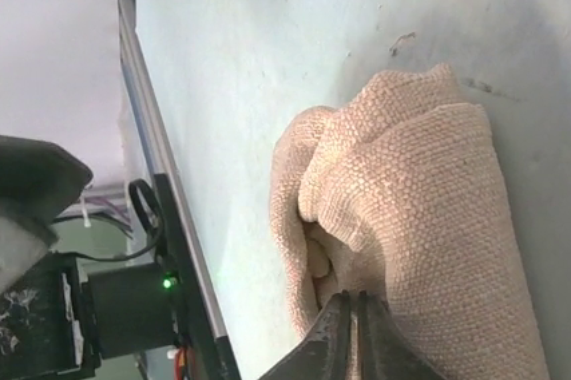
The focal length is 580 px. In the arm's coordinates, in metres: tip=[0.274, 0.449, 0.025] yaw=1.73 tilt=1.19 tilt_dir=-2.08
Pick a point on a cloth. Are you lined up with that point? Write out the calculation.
Cloth: pixel (389, 201)
Spot straight below the gripper: (395, 296)
Error right in the picture ≈ 0.036 m
Error up in the picture ≈ 0.035 m
Picture right, in the arm's axes = (cos(yaw), sin(yaw)) = (cos(1.73), sin(1.73)) = (-0.159, 0.987)
Picture up, in the arm's axes = (-sin(yaw), cos(yaw)) = (-0.987, -0.159)
Move = error right · picture right + error up · picture up = 0.036 · (-0.159, 0.987) + 0.035 · (-0.987, -0.159) = (-0.040, 0.030) m
New position = tip + move = (0.274, 0.449) + (-0.040, 0.030) = (0.234, 0.479) m
Length of the move = √((-0.040)² + 0.030²) = 0.050 m
Lined up (within 0.02 m)? 0.050 ≥ 0.02, so no
